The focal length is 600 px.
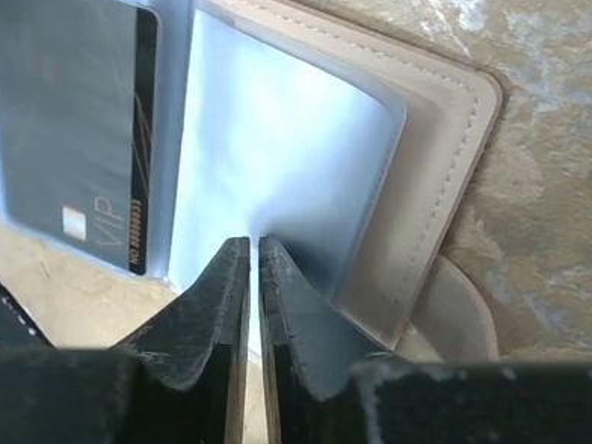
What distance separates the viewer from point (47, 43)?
145mm

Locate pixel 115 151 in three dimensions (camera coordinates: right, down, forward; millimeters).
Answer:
(-49, -19, 156)

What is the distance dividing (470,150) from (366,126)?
0.85 inches

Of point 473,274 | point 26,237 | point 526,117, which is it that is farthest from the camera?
point 26,237

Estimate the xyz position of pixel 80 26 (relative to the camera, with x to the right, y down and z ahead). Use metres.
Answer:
(-0.052, -0.048, 0.139)

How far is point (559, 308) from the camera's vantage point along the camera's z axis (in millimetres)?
121

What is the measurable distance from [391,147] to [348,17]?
1.10 inches

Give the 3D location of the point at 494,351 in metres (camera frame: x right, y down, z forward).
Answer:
(0.043, 0.028, 0.133)

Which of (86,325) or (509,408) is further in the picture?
(86,325)

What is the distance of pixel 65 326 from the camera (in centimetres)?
27.3

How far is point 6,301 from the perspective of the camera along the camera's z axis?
11.86 inches

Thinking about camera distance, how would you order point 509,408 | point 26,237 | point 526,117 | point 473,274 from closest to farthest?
1. point 509,408
2. point 526,117
3. point 473,274
4. point 26,237

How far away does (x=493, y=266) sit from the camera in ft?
0.41

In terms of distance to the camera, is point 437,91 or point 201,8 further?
point 201,8

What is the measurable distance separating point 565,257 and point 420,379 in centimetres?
9.2

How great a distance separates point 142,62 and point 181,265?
67mm

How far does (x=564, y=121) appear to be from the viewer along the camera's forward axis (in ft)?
0.34

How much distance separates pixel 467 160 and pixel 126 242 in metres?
0.10

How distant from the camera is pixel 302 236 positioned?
0.15 metres

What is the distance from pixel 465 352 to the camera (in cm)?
13.7

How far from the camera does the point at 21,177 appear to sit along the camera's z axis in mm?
176

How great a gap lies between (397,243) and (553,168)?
38mm
